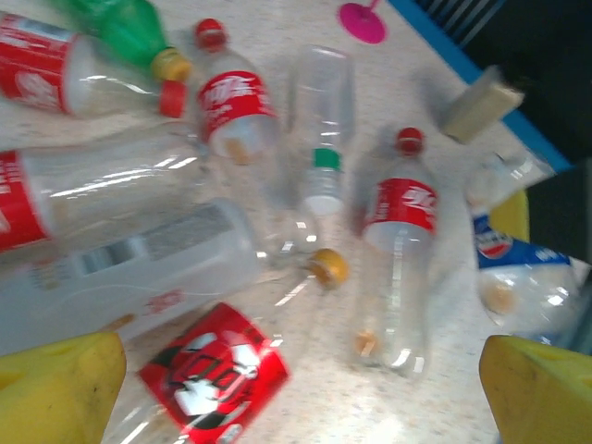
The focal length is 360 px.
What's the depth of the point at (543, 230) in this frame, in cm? 21.4
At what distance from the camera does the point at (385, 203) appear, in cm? 30.9
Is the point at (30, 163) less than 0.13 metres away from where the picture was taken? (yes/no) No.
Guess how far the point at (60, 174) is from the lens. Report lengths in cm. 22.3
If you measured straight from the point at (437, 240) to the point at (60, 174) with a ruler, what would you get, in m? 0.334
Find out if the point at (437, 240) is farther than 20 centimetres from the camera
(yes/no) Yes.
